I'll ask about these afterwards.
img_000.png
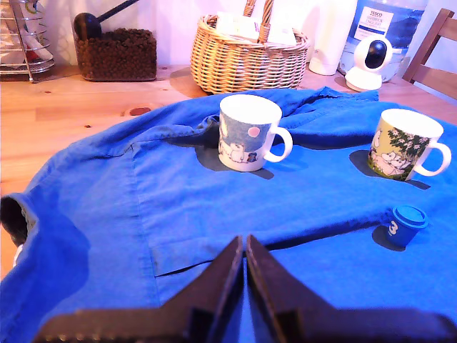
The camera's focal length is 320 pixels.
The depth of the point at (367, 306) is 30.5cm.
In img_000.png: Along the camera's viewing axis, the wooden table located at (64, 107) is 52.6cm out.
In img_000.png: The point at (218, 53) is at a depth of 56.2cm.
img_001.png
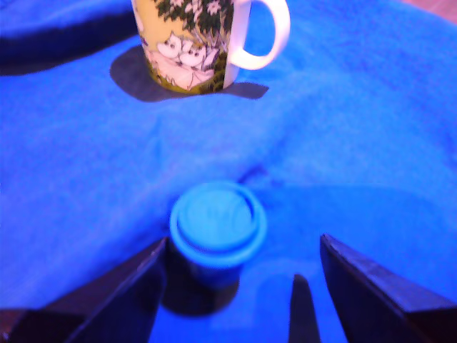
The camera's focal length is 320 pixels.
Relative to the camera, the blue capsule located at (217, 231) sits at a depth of 11.5cm.
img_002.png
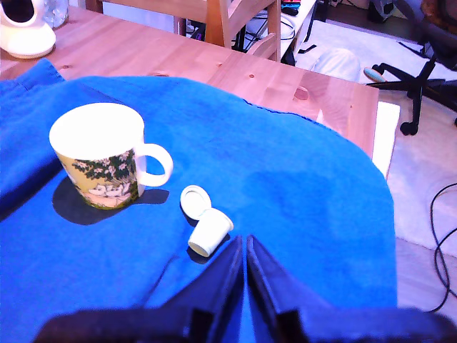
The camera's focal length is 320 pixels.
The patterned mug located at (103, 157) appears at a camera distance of 27.8cm.
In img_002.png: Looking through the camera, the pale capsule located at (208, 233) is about 30.0cm away.
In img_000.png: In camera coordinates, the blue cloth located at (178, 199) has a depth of 38.2cm.
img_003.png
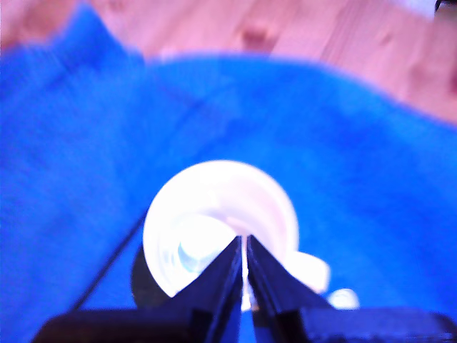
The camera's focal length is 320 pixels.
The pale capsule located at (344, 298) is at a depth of 22.7cm.
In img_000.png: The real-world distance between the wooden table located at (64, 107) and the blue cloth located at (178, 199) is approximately 28.9cm.
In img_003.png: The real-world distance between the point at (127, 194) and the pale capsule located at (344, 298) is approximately 16.6cm.
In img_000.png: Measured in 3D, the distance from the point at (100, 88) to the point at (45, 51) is 13.1cm.
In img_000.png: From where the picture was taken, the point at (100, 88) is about 59.4cm away.
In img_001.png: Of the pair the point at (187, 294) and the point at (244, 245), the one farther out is the point at (187, 294).
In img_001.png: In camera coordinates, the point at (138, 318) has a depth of 9.8cm.
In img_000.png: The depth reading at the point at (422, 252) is 36.6cm.
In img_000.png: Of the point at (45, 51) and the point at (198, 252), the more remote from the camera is the point at (45, 51).
